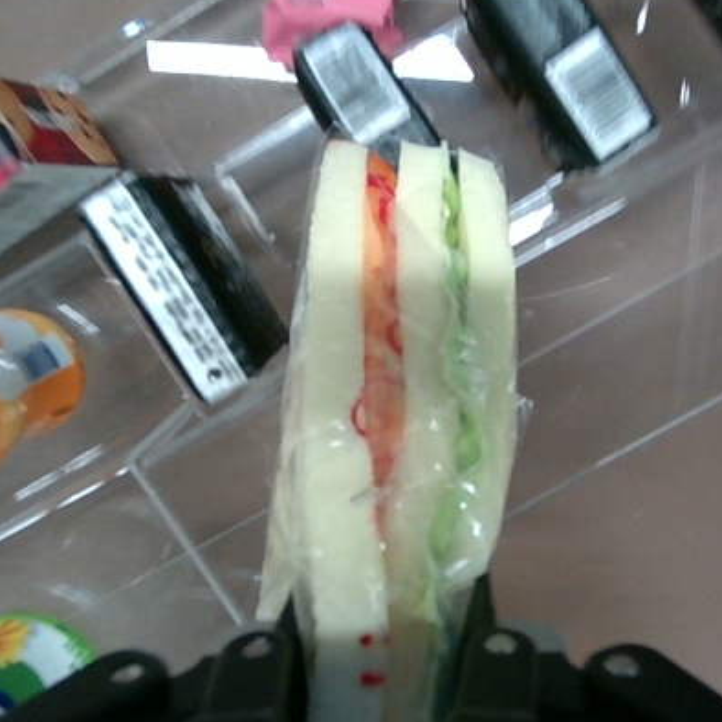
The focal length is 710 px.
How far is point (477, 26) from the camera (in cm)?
23.4
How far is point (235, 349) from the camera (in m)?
0.229
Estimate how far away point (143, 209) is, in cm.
21.9
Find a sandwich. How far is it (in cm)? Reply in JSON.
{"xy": [398, 394], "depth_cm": 13.0}
